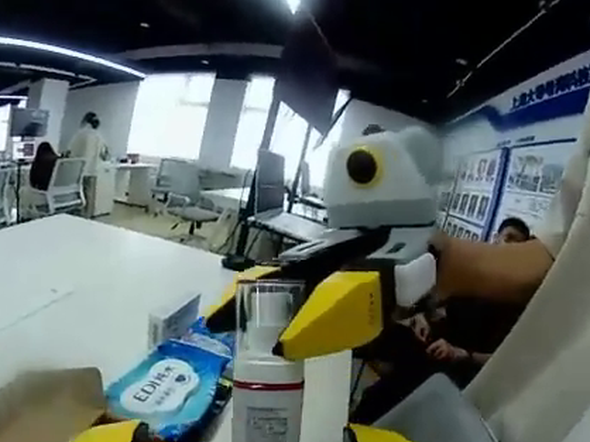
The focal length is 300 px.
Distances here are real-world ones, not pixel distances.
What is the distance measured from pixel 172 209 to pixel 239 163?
5.704 feet

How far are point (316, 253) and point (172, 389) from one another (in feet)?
0.81

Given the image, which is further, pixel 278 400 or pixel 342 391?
pixel 342 391

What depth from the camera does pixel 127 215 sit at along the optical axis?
372.7 cm

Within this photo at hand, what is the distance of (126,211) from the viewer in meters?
3.95

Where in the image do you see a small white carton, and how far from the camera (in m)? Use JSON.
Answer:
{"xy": [174, 321], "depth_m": 0.408}

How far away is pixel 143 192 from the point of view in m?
4.17

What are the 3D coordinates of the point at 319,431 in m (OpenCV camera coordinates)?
(0.043, 0.269, 0.318)

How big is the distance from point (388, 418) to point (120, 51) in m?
5.34

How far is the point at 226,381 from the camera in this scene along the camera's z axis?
365 millimetres

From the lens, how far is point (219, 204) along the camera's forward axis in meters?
2.29

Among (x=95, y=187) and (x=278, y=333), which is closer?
(x=278, y=333)

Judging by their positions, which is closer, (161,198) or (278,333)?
(278,333)

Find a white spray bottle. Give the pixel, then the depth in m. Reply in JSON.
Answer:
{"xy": [268, 428], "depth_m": 0.090}

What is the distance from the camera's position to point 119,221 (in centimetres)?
342.2

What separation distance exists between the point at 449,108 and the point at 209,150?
3.59m

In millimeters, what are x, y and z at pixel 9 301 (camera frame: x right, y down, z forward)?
(-544, 118, 358)

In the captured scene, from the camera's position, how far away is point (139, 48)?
12.039ft

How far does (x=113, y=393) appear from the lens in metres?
0.24
